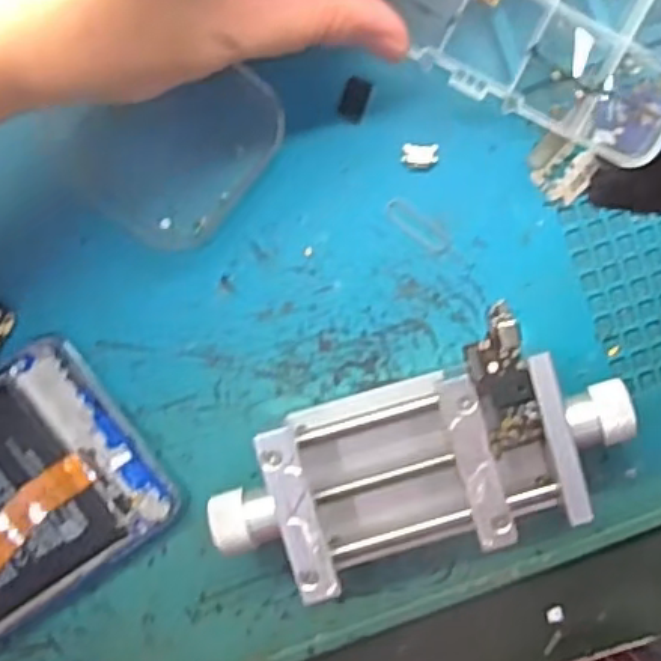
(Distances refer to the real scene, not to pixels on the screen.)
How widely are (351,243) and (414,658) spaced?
152 millimetres

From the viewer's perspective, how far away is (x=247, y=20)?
22.7 cm

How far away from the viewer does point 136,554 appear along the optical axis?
0.303 meters

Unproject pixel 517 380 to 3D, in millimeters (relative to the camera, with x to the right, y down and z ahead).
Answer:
(59, 16, 259)

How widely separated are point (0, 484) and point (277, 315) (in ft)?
0.348

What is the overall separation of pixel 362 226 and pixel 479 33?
2.94 inches

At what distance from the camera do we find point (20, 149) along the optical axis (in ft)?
0.964

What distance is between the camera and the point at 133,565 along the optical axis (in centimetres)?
30.3

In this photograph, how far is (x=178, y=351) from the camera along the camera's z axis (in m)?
0.297

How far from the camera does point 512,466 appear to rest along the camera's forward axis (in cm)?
28.3

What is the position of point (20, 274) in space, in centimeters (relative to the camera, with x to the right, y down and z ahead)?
(-10.1, -1.8, 29.8)

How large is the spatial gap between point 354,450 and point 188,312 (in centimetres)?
7.3

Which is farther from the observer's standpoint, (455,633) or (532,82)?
(455,633)

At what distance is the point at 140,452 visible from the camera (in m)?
0.295

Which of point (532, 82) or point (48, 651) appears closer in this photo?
point (532, 82)

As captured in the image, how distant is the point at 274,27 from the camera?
23.2 centimetres

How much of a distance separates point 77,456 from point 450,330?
0.132 m

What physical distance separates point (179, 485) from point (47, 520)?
43mm

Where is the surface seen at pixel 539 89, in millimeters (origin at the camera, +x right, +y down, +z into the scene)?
(70, -80, 274)

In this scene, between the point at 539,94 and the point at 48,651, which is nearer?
the point at 539,94

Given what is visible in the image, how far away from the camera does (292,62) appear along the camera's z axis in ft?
0.919
